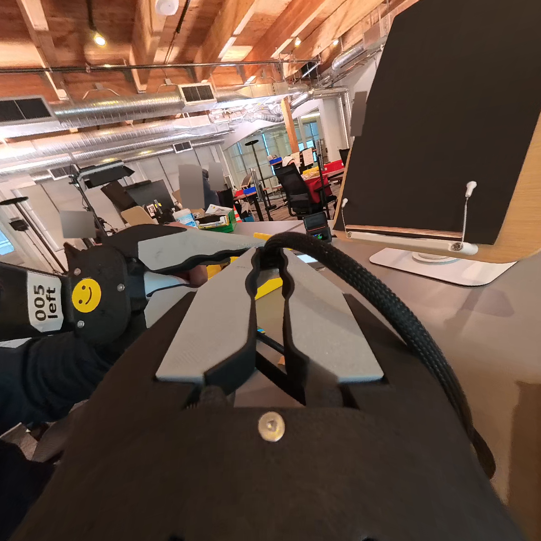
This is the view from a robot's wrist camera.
Depth of the spot at [14, 221] from the viewer, in feet? No need to be exact. Answer: About 16 feet.
Would you say the spot at [33, 120] sits under 6 feet away from the camera? (Y/N) Answer: N.
between the spot at [2, 62] and the spot at [514, 515] which is further from camera Answer: The spot at [2, 62].
